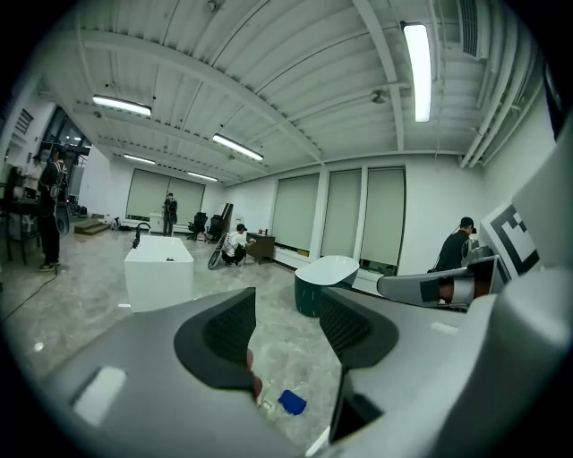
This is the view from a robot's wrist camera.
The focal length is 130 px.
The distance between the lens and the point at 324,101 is 144.0cm.
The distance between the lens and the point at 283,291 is 208.6cm.
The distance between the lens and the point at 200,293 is 151.2cm.
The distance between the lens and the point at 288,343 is 100.9cm.
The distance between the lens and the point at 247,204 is 492.4cm.
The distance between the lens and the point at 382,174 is 229.1cm.
